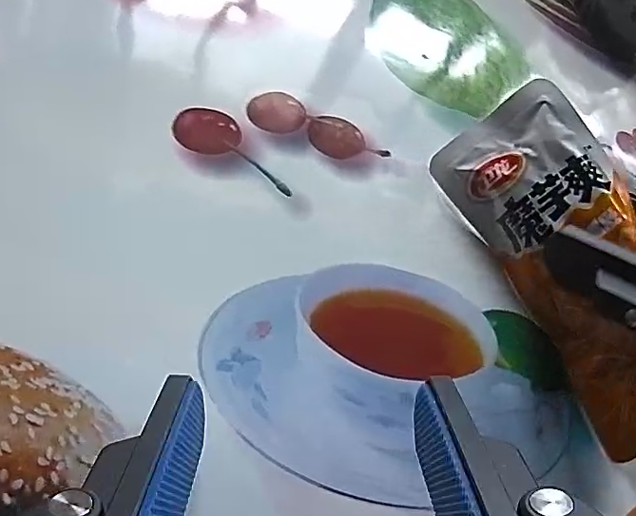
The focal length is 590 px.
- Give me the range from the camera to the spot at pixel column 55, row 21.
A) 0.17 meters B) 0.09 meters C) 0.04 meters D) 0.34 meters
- A) 0.17 meters
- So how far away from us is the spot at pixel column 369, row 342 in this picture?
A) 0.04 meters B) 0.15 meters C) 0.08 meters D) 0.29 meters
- B) 0.15 meters
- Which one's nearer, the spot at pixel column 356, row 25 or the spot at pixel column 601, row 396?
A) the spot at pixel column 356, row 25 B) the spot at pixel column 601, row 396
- B) the spot at pixel column 601, row 396
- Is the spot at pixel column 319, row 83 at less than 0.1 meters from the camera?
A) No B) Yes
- A) No
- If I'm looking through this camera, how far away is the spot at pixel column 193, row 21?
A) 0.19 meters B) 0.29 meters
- A) 0.19 meters
